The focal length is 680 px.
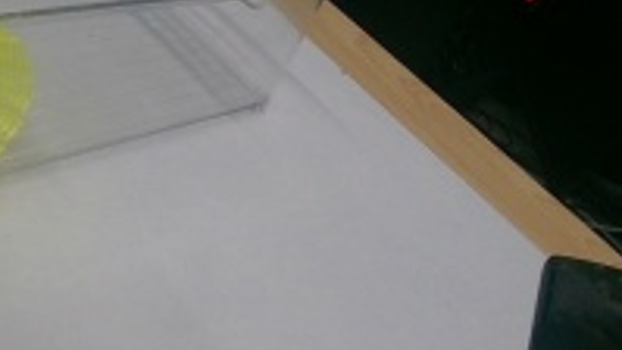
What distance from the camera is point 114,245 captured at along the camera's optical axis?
0.259 metres

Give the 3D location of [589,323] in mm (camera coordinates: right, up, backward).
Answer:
(33, -18, -90)

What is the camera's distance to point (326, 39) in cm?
50.3

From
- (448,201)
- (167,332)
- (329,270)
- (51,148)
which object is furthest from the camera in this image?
(448,201)

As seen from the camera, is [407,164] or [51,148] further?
[407,164]

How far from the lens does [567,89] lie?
182.9cm

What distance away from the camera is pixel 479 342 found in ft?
1.035

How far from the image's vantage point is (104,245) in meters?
0.257

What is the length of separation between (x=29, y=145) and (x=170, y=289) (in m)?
0.080

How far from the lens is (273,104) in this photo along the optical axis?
0.383 metres

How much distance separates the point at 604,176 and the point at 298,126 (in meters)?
1.544

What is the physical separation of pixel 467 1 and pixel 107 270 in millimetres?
1566

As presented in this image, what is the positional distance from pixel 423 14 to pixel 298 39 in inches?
55.27

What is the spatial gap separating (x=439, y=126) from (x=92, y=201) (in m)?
0.281

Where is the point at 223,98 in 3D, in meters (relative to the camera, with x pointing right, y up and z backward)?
(-0.044, 0.037, -0.338)

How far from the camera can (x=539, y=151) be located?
1.886 m

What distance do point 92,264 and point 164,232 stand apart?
38 mm

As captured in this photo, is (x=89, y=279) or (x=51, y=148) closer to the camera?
(x=89, y=279)

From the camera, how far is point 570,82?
5.986 feet

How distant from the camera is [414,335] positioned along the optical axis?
29.9cm

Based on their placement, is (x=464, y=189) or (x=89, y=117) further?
(x=464, y=189)

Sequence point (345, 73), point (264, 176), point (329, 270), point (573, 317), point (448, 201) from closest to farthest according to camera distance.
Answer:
point (573, 317)
point (329, 270)
point (264, 176)
point (448, 201)
point (345, 73)

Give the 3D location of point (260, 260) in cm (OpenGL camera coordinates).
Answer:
(-2.2, -3.7, -29.0)
